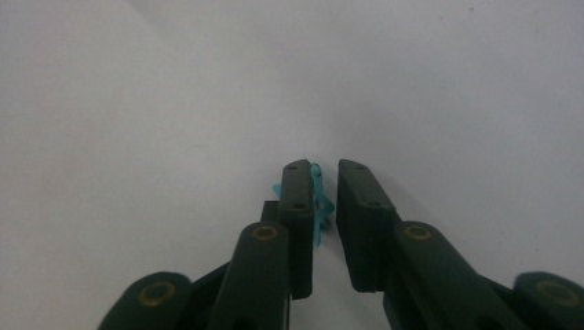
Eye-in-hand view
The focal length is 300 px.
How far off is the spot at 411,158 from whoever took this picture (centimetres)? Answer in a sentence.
The spot at 411,158 appears at a camera distance of 11.9 centimetres.
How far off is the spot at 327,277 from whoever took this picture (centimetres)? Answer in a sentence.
The spot at 327,277 appears at a camera distance of 11.6 centimetres.
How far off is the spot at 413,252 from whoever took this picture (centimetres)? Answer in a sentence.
The spot at 413,252 appears at a camera distance of 6.1 centimetres.
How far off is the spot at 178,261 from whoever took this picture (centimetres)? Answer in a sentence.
The spot at 178,261 appears at a camera distance of 11.9 centimetres.
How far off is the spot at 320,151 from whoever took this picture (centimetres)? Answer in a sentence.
The spot at 320,151 appears at a camera distance of 12.1 centimetres.
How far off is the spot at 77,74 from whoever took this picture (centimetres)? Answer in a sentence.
The spot at 77,74 appears at a camera distance of 12.8 centimetres.
